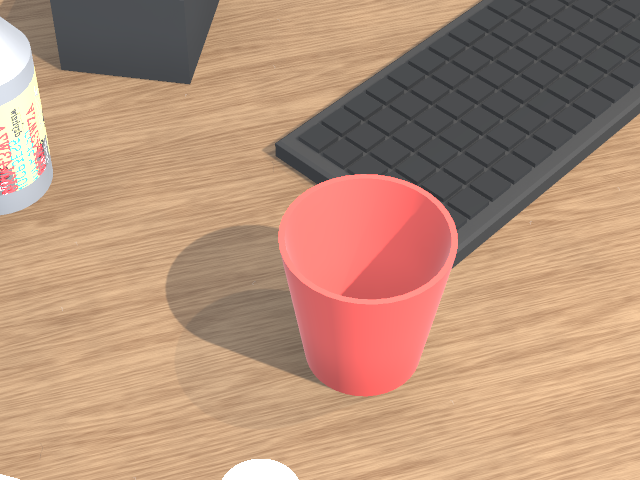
Q1. Say how far the cup at <366, 260> is from the keyboard at <485, 108>.
(A) 3.0 centimetres
(B) 15.8 centimetres
(C) 9.1 centimetres
(D) 5.2 centimetres
A1. B

Q2. Which one's nearer, the spot at pixel <580, 93> or the cup at <366, 260>?
(A) the spot at pixel <580, 93>
(B) the cup at <366, 260>
A2. B

Q3. What's the camera depth reading for the keyboard at <485, 108>?
(A) 81.5 centimetres
(B) 52.6 centimetres
A3. A

Q4. What is the Euclidean distance between the spot at pixel <394, 244> and the spot at pixel <449, 48>?
(A) 9.3 centimetres
(B) 20.0 centimetres
(C) 4.3 centimetres
A4. B

Q5. Is the spot at pixel <449, 48> at a shallower depth than the spot at pixel <626, 311>?
(A) No
(B) Yes
A5. A

